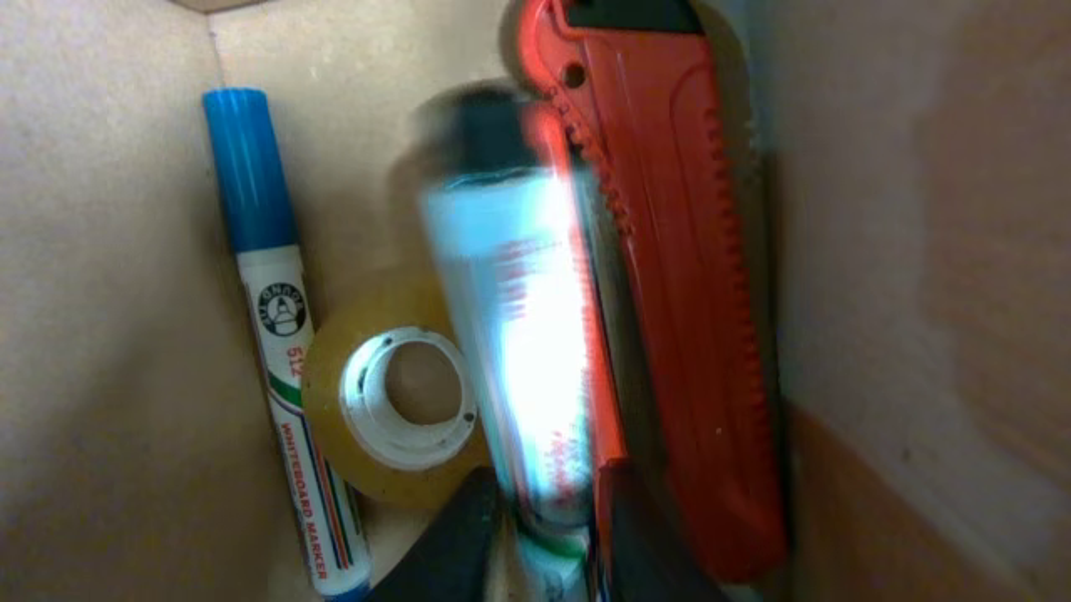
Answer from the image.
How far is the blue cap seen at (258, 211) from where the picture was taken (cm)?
Maybe 13.3 cm.
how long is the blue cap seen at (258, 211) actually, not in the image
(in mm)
About 39 mm.
